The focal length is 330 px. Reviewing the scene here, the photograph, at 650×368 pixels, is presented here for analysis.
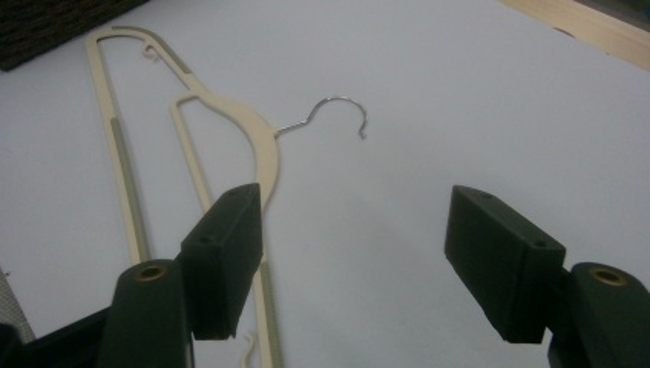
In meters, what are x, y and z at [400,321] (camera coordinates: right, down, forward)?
(0.048, 0.086, 0.207)

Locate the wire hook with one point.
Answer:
[338,98]

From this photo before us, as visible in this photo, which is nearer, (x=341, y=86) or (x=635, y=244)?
(x=635, y=244)

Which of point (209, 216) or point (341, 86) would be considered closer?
point (209, 216)

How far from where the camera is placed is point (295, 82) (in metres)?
0.310

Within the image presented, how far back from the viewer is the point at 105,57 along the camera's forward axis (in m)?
0.333

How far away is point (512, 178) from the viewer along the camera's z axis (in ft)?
0.838

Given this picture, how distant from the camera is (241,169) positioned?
265mm

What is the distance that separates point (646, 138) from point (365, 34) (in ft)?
0.848

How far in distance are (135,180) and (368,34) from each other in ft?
0.847

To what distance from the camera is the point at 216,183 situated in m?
0.259

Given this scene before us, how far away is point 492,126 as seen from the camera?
28.1 cm

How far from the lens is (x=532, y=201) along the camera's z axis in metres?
0.245

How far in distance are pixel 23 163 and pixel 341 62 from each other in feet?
0.939

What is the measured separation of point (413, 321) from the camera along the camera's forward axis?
207 millimetres

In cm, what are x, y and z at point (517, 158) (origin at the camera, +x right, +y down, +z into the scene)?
(15.4, -2.0, 26.4)

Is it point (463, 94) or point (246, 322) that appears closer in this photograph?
point (246, 322)

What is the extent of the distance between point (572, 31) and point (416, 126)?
24.5 cm
